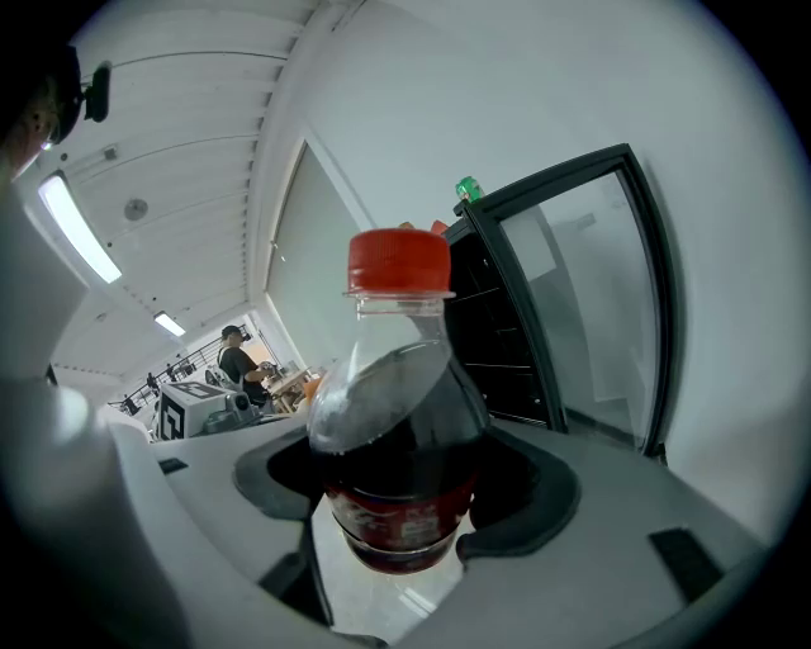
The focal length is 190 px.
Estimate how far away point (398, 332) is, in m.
0.077
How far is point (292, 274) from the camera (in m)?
2.335
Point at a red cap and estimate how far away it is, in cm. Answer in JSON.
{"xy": [399, 260], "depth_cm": 7.2}
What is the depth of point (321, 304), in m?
2.143
